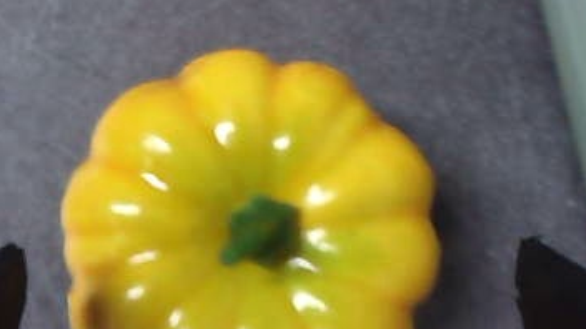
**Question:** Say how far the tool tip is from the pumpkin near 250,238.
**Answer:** 1.2 cm

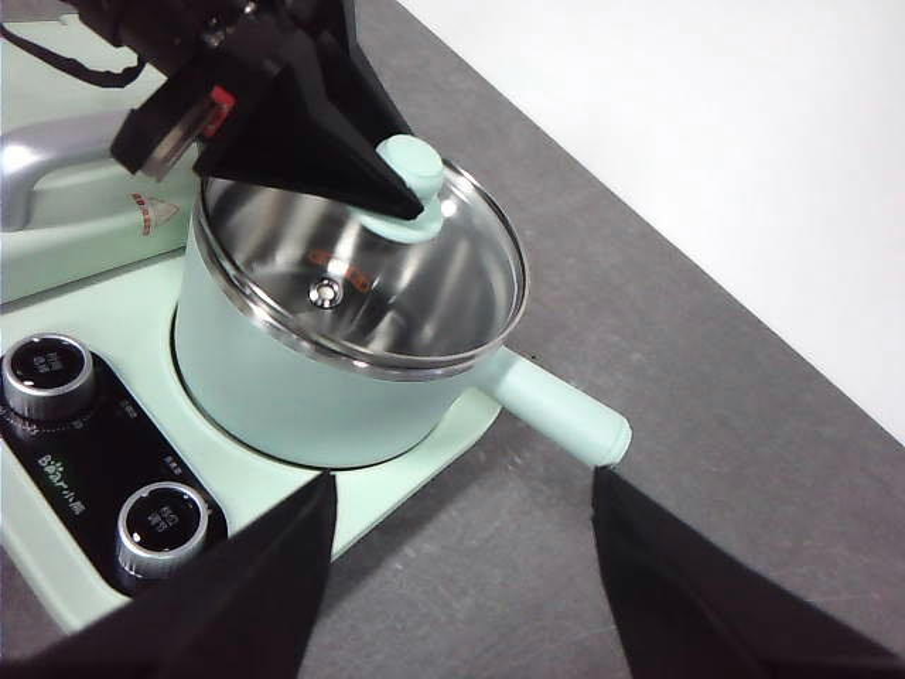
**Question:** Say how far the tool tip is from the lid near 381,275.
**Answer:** 22.6 cm

